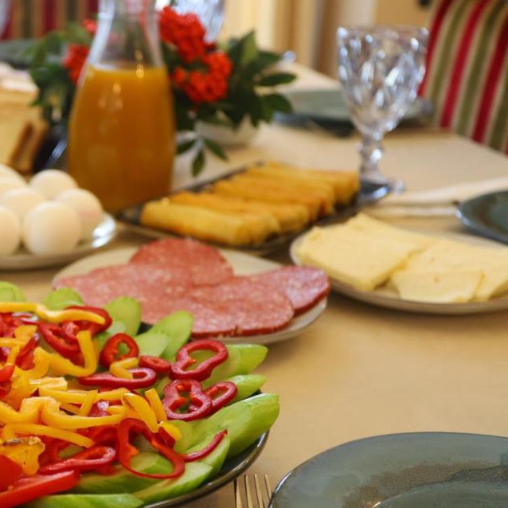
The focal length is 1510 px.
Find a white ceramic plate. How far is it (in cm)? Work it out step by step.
Position in the image: (237, 267)
Edge pixels: (62, 268), (319, 315)
Apparent span = sqrt((319 - 62)^2 + (315 - 268)^2) = 261 px
Real span: about 19.7 cm
Depth = focal length * real span / apparent span = 1510 * 19.7 / 261 = 114.0 cm
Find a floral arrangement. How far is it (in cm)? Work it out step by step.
Position in the image: (189, 74)
Edge pixels: (29, 60), (287, 99)
Apparent span = sqrt((287 - 29)^2 + (99 - 60)^2) = 261 px
Real span: about 25.6 cm
Depth = focal length * real span / apparent span = 1510 * 25.6 / 261 = 148.1 cm
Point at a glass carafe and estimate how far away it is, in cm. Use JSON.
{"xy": [125, 81], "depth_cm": 130.2}
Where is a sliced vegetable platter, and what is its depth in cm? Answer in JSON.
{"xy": [23, 410], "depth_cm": 82.6}
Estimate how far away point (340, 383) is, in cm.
99.1
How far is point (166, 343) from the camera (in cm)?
93.4
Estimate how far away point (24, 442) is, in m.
0.804
